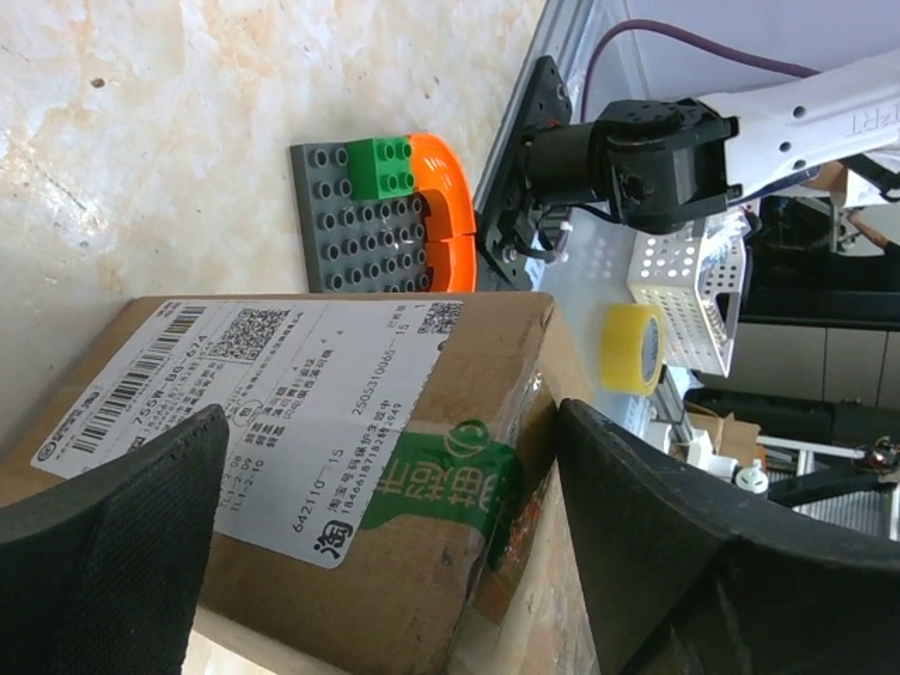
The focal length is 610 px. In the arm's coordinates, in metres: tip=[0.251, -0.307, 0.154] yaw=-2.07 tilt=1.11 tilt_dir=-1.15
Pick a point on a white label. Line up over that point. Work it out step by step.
White label: at (314, 369)
Where the gripper would land: (392, 416)
Offset right in the picture: about 0.002 m
Offset up in the picture: about 0.009 m
Picture right, in the arm's axes = (cos(yaw), sin(yaw)) = (cos(-2.07), sin(-2.07)) = (-0.479, -0.878)
Picture up, in the arm's axes = (-sin(yaw), cos(yaw)) = (0.878, -0.479)
Move = offset right * picture right + offset up * picture up = 0.002 * (-0.479, -0.878) + 0.009 * (0.878, -0.479) = (0.007, -0.006) m
Target = tip + move = (0.251, -0.307) + (0.007, -0.006) = (0.258, -0.313) m
Length of the move = sqrt(0.007^2 + (-0.006)^2) = 0.009 m
Lined up before moving (within 0.02 m)? 0.009 < 0.02, so yes
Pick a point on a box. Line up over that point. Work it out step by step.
Box: at (343, 584)
Where the gripper would land: (392, 416)
Offset right in the picture: about -0.028 m
Offset up in the picture: about -0.028 m
Picture right, in the arm's axes = (cos(yaw), sin(yaw)) = (cos(-2.07), sin(-2.07)) = (-0.479, -0.878)
Picture up, in the arm's axes = (-sin(yaw), cos(yaw)) = (0.878, -0.479)
Move = offset right * picture right + offset up * picture up = -0.028 * (-0.479, -0.878) + (-0.028) * (0.878, -0.479) = (-0.011, 0.038) m
Target = tip + move = (0.251, -0.307) + (-0.011, 0.038) = (0.240, -0.269) m
Length of the move = sqrt((-0.011)^2 + 0.038^2) = 0.040 m
Lined up before moving (within 0.02 m)? 0.040 >= 0.02, so no
